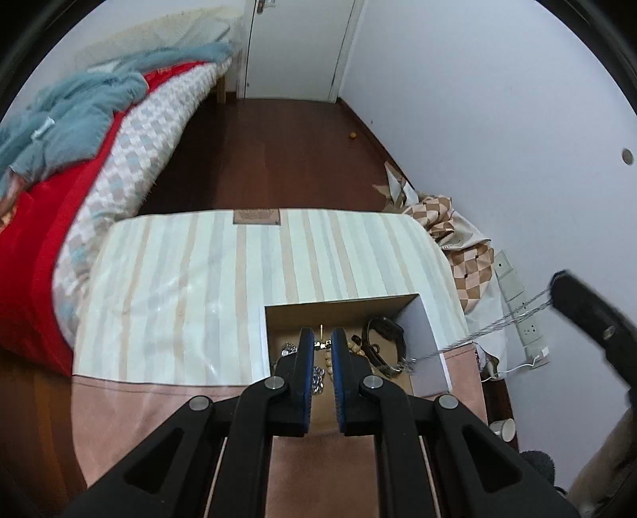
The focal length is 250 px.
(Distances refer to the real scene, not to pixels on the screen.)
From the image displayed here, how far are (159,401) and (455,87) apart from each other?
1.329 metres

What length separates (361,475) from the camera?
0.658 ft

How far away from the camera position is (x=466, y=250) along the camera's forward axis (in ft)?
2.389

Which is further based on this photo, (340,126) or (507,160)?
(340,126)

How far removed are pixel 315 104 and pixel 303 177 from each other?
1.230 m

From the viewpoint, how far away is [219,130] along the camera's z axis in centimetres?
131.4

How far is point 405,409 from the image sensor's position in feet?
0.213

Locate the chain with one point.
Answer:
[490, 327]

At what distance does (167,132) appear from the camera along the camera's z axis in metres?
0.497

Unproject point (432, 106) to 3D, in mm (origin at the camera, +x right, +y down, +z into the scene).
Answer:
(548, -800, 900)

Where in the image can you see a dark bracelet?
[384,333]

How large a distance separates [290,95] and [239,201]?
153.2 cm

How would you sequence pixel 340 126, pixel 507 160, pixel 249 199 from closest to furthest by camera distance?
pixel 507 160 < pixel 249 199 < pixel 340 126

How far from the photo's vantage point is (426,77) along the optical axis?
0.863 metres

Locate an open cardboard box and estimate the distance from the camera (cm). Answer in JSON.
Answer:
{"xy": [342, 303], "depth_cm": 24.2}

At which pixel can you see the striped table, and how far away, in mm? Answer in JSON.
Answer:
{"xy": [179, 279], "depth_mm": 284}

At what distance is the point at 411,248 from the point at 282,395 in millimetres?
370

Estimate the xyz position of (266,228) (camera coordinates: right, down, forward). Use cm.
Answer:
(-8.2, -6.3, 35.8)

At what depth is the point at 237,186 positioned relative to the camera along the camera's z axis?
3.442 feet

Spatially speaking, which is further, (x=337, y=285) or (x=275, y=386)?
(x=337, y=285)

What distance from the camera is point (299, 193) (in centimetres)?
109.9
